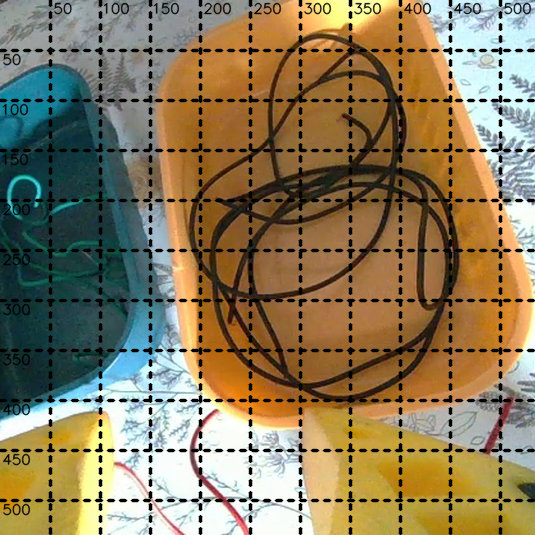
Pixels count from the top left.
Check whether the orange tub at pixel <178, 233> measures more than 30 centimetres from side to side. nope
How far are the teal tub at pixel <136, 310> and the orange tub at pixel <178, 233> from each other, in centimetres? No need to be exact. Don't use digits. five centimetres
